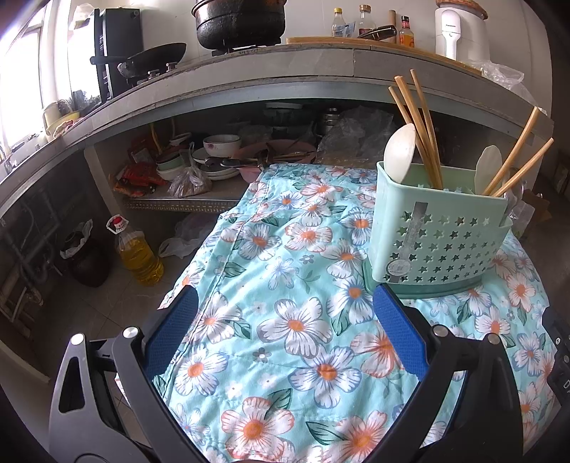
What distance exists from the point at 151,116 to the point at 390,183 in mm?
619

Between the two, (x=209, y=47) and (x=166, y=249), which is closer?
(x=209, y=47)

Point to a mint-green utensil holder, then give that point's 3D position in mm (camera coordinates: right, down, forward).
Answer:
[438,234], at (142, 7, 168)

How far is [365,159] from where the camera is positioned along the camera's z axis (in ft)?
1.867

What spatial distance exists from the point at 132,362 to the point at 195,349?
0.186 meters

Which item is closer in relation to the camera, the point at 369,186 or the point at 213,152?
the point at 369,186

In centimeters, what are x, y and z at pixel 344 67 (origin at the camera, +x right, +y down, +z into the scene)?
(10.6, -28.7, 30.9)

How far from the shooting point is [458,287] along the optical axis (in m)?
0.209

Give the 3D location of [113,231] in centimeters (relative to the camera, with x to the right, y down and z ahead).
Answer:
(-69.5, 1.9, 68.5)

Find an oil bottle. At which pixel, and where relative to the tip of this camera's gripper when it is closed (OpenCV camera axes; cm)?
[137,249], offset (-63.0, 6.1, 64.5)

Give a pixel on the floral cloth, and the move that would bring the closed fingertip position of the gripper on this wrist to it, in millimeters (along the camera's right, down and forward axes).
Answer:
(285,320), offset (0, 67, 92)

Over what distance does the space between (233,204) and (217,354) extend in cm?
53.3

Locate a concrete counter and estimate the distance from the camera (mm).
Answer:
[249,85], 365 mm

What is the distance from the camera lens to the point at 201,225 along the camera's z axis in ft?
3.436

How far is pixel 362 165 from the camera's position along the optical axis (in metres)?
0.566

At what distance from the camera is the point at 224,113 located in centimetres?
88.4

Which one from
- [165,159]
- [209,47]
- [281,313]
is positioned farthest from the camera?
[165,159]

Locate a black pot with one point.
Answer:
[238, 21]

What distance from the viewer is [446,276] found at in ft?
0.651

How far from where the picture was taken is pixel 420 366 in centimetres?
5.7

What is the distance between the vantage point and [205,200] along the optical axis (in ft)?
2.279

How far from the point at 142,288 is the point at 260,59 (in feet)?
3.365
